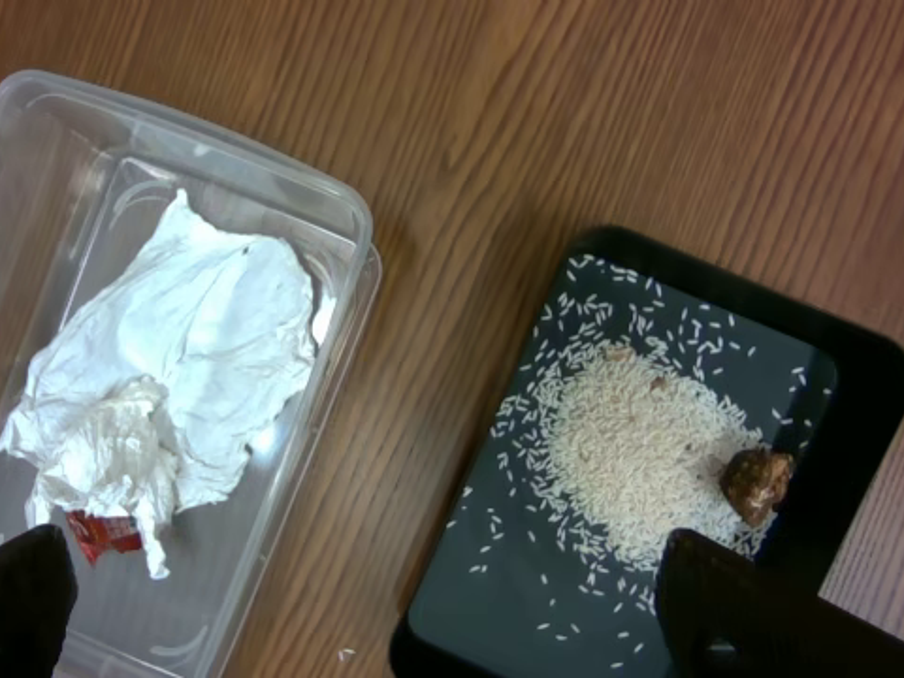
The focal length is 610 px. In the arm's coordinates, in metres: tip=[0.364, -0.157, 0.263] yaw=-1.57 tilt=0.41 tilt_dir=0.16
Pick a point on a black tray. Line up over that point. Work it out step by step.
Black tray: pixel (469, 633)
Where the gripper would land: (394, 384)
Gap right in the picture ≈ 0.046 m
Gap up in the picture ≈ -0.148 m
Picture right, in the arm's axes = (cos(yaw), sin(yaw)) = (cos(-1.57), sin(-1.57)) = (0.001, -1.000)
Picture up, in the arm's axes = (-sin(yaw), cos(yaw)) = (1.000, 0.001)
Move = gap right × picture right + gap up × picture up = 0.046 × (0.001, -1.000) + (-0.148) × (1.000, 0.001) = (-0.148, -0.046) m
Target = tip + move = (0.364, -0.157) + (-0.148, -0.046) = (0.216, -0.203) m
Length of the move = √((-0.148)² + (-0.046)²) = 0.155 m
Lined up before moving (within 0.02 m)? 0.155 ≥ 0.02, so no
